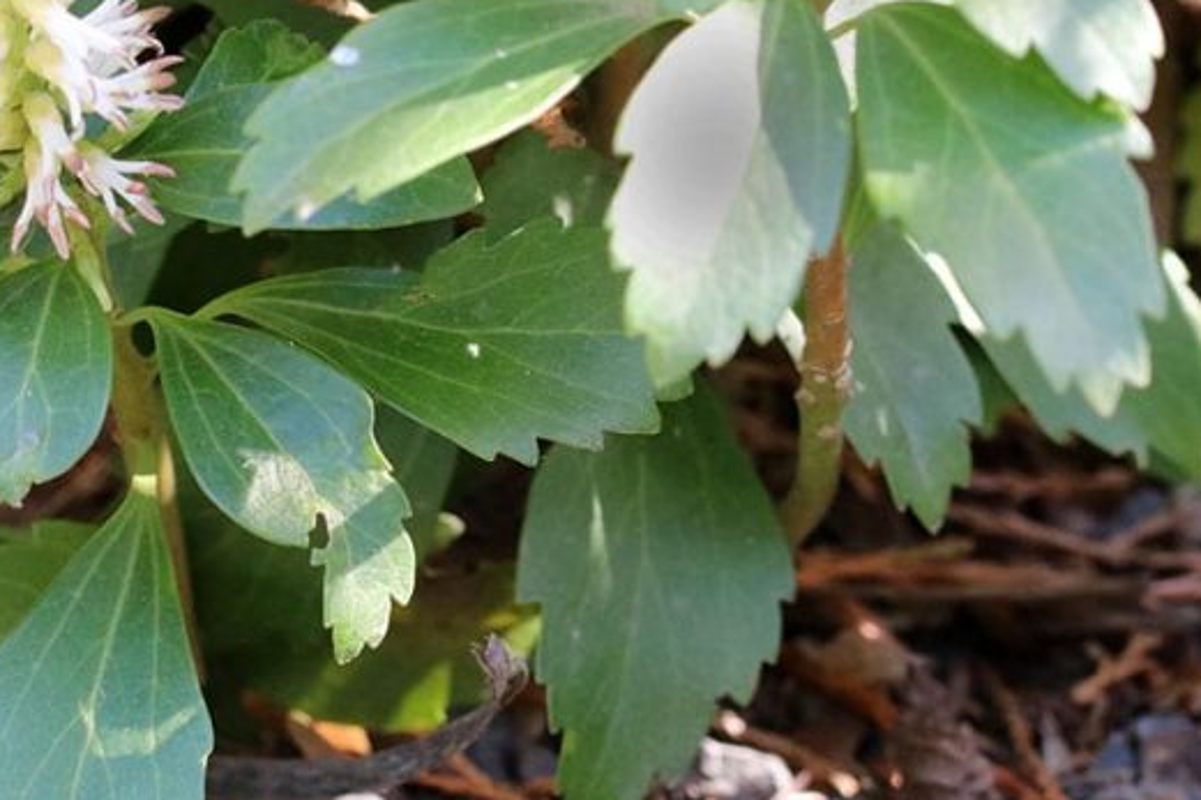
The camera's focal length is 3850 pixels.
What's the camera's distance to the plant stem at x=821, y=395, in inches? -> It's roughly 14.3 in from the lens.
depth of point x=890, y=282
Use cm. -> Depth: 36.5 cm.
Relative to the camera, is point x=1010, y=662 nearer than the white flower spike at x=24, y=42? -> no
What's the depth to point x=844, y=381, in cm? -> Estimated at 36.0 cm.
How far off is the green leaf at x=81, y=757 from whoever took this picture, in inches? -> It's about 13.3 in away.
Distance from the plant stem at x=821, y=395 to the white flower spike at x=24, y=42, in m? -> Just about 0.090 m.
